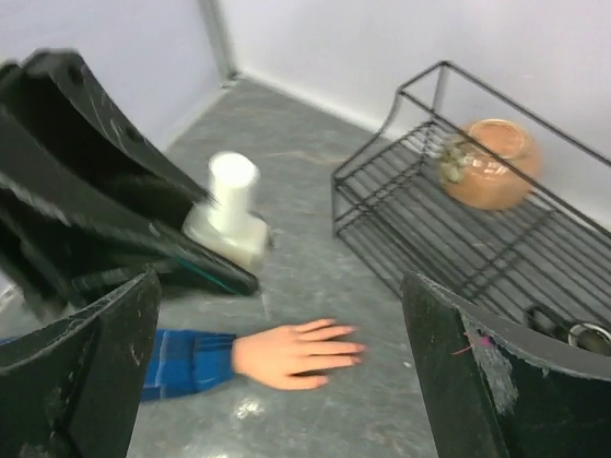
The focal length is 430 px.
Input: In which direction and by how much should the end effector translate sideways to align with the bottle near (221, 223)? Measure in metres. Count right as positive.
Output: -0.025
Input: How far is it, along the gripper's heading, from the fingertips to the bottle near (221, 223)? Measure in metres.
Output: 0.035
